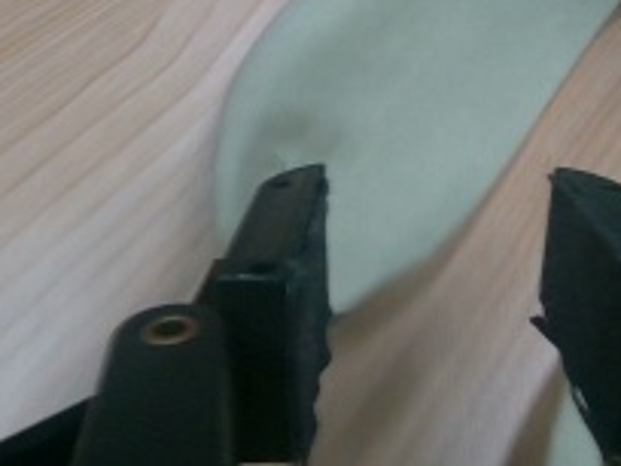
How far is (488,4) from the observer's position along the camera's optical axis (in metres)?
0.180

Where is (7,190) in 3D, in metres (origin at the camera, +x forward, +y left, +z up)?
(0.157, 0.068, 0.010)

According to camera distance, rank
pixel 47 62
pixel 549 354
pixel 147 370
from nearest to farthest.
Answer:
pixel 147 370, pixel 549 354, pixel 47 62

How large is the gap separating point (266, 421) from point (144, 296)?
7.4 cm

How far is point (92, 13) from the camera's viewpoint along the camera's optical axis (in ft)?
0.577

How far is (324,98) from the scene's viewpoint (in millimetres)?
167

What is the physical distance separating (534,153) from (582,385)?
88mm

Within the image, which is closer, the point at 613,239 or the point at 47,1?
the point at 613,239

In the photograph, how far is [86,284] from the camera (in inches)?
5.87

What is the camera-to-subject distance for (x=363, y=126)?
0.540ft

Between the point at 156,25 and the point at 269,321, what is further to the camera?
the point at 156,25

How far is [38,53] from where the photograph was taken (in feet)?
0.561

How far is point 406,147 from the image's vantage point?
0.162 metres

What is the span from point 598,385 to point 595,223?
21 mm

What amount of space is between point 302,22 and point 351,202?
54mm

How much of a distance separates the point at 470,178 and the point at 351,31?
0.170 feet

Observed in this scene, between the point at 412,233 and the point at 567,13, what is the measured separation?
8.4 centimetres

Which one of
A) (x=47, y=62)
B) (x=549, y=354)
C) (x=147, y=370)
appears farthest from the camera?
(x=47, y=62)

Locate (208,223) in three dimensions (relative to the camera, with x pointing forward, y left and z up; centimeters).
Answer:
(15.4, 2.3, 0.2)

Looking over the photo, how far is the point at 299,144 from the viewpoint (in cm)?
16.2

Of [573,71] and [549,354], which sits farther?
[573,71]

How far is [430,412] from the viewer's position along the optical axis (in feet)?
0.456

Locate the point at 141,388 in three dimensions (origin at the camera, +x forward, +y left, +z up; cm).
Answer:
(6.6, 1.6, -1.5)
